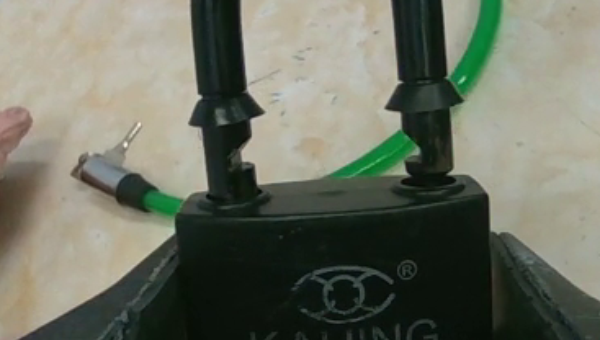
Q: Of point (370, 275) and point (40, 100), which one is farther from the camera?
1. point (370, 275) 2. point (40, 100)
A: 2. point (40, 100)
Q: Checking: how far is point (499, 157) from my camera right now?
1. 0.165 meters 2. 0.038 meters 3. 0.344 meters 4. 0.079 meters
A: 3. 0.344 meters
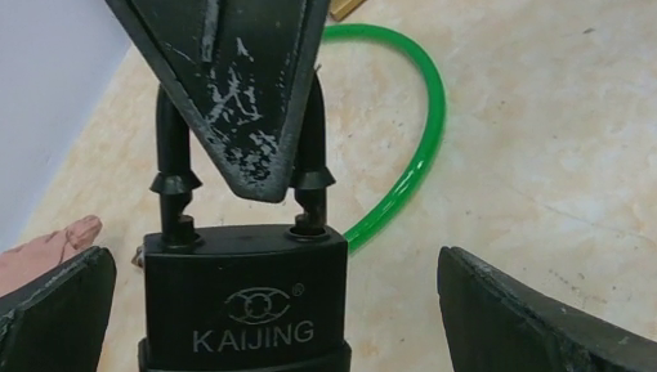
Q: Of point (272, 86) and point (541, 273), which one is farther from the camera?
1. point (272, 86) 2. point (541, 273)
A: 2. point (541, 273)
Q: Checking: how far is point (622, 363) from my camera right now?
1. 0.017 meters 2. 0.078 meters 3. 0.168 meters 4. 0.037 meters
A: 2. 0.078 meters
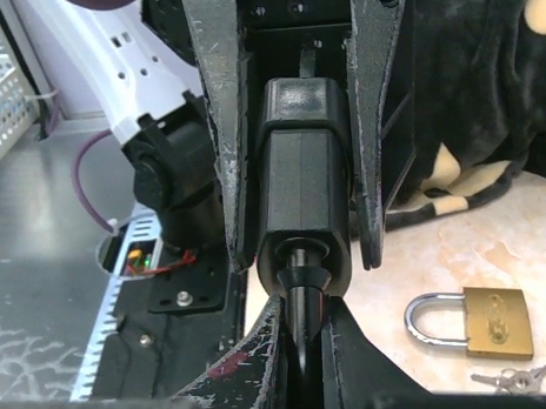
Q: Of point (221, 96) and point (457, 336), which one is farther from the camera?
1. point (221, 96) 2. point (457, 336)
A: 2. point (457, 336)
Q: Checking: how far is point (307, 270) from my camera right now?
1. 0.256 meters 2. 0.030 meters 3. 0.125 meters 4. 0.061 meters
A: 3. 0.125 meters
